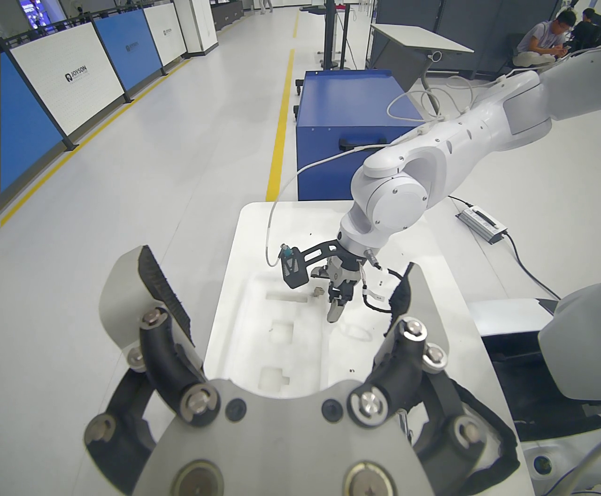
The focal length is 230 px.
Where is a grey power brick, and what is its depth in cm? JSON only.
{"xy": [481, 225], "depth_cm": 137.1}
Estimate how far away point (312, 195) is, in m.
0.84
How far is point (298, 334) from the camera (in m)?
0.47
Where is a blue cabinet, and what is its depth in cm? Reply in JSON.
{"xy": [347, 108], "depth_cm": 74.5}
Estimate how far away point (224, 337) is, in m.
0.47
